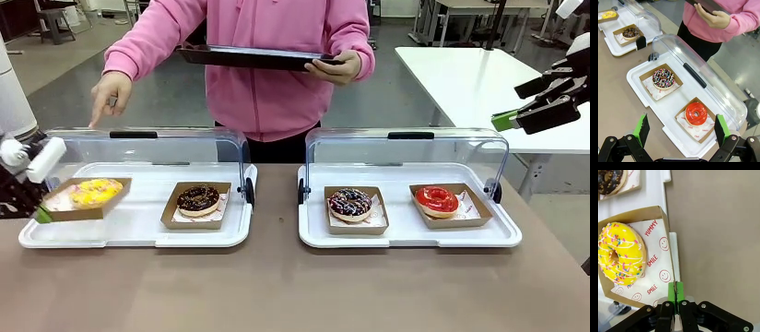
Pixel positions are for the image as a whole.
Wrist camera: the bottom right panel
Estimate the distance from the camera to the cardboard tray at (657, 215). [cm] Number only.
15
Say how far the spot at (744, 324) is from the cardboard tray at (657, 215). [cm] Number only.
15
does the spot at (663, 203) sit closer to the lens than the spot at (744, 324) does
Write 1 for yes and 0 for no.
0
